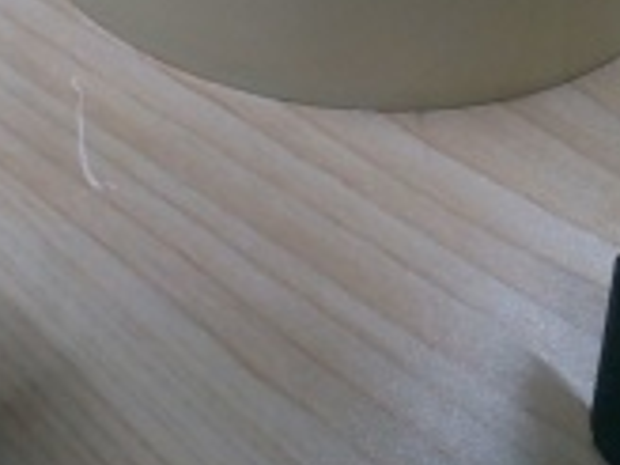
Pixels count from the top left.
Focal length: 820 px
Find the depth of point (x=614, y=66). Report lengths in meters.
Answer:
0.14 m
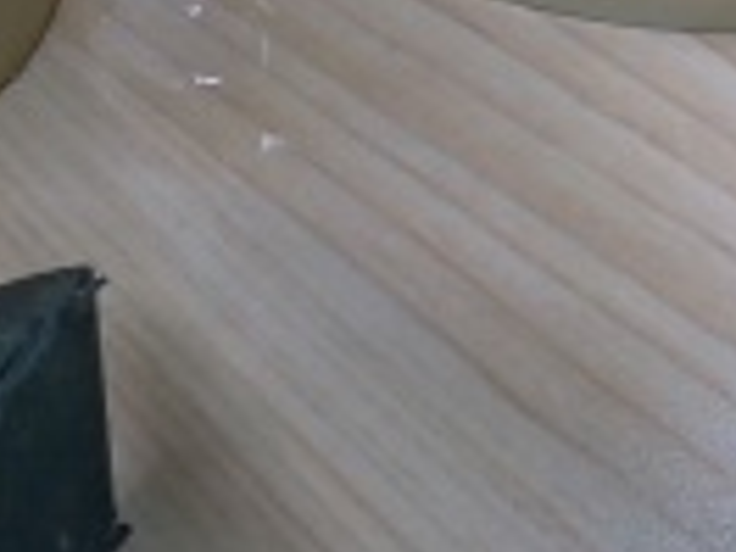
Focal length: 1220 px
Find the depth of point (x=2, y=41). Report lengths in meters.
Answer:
0.12 m
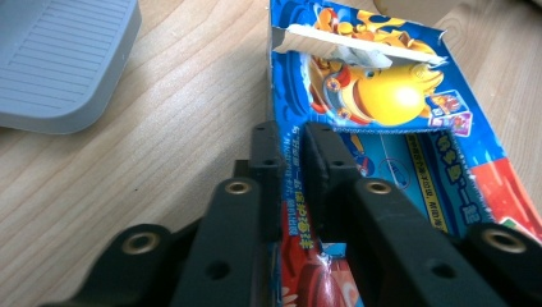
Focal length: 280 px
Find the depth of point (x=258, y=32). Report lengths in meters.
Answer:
0.17 m
